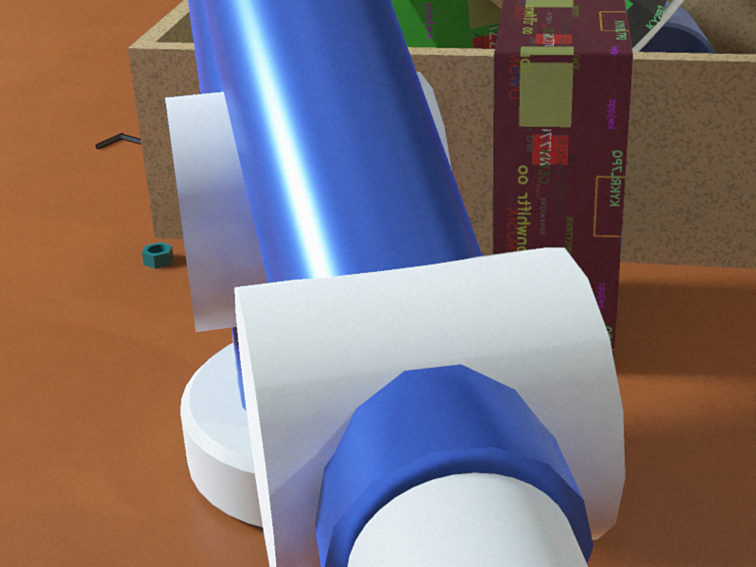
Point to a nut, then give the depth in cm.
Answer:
[157,255], 70.6 cm

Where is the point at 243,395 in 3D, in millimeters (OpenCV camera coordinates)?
(-57, 47, 513)

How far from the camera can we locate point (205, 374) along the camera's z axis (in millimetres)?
542

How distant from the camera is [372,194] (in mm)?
382

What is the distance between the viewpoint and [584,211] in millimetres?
554

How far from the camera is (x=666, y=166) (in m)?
0.662

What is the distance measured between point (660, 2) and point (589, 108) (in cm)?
25.9

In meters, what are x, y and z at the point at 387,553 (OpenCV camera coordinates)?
(0.002, 0.064, 0.288)

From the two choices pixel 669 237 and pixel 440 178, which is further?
pixel 669 237

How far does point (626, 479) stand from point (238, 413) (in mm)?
168

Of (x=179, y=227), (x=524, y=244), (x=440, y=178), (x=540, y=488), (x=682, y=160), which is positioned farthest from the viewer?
(x=179, y=227)

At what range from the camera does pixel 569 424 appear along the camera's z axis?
1.109 feet

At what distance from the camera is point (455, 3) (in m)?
0.812

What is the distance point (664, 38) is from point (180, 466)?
53.5 cm

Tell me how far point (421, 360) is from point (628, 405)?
258mm

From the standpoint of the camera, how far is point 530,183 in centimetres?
55.1

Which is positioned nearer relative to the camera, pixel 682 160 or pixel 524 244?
pixel 524 244

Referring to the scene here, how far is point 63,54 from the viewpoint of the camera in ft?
3.538
